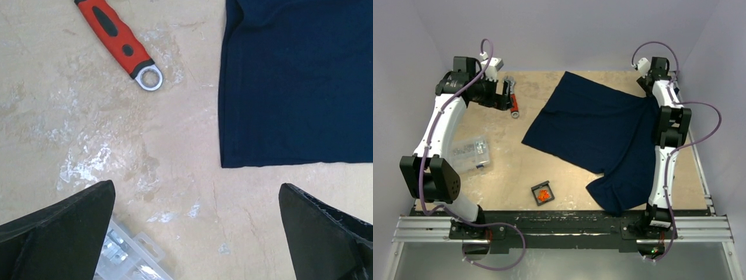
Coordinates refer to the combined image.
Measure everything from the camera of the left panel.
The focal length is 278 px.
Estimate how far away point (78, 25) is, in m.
0.328
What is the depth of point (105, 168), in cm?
34.4
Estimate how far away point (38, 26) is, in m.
0.320
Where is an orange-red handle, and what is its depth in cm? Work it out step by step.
Position in the image: (117, 38)
Edges: (102, 41), (125, 23)
Size in pixels = √((125 − 102)² + (41 − 23)²) = 29 px
Physical size ≈ 3.4 cm
Distance from the camera = focal length × physical size ÷ size in pixels = 278 × 3.4 ÷ 29 = 32.6 cm
